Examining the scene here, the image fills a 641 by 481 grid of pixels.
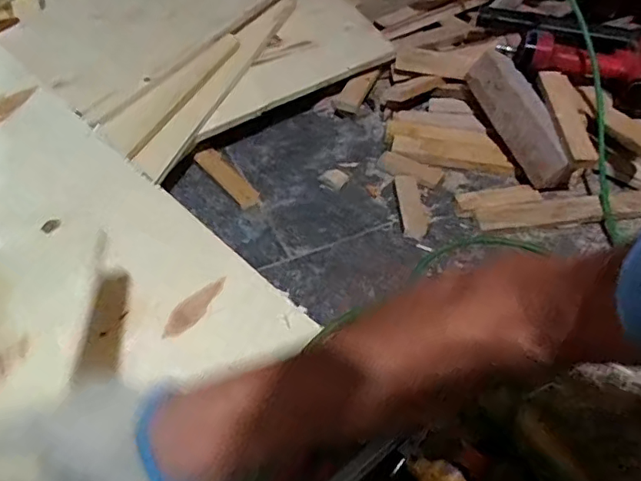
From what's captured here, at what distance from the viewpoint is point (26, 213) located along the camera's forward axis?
25.60 inches

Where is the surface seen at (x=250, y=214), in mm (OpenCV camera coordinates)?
(-103, -38, 792)

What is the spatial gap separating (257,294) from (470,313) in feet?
1.15

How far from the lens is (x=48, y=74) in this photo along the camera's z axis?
76.2cm

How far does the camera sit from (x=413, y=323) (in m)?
0.34

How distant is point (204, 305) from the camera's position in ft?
2.04

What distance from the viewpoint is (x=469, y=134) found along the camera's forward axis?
3.033 ft

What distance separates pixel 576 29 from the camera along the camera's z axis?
0.89 meters

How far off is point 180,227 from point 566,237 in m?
0.54

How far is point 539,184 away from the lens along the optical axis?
2.690 ft

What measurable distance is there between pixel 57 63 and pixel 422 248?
58.5cm

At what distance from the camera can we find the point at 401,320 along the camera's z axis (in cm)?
35.3

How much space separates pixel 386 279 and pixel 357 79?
407 millimetres

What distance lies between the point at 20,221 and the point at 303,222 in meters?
0.37

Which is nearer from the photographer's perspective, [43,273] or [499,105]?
[43,273]

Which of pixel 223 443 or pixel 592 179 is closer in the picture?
pixel 223 443

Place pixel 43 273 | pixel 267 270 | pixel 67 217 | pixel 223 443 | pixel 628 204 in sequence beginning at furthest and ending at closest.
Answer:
pixel 628 204 → pixel 267 270 → pixel 67 217 → pixel 43 273 → pixel 223 443

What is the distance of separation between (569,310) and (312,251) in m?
0.46

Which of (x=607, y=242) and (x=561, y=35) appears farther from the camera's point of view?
(x=561, y=35)

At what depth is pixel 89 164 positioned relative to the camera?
0.69 m

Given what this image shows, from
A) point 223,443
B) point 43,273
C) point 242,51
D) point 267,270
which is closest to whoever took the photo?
point 223,443

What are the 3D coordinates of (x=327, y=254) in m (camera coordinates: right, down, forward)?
(0.009, 0.020, 0.747)

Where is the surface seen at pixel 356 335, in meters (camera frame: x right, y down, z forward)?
(0.023, 0.062, 0.355)
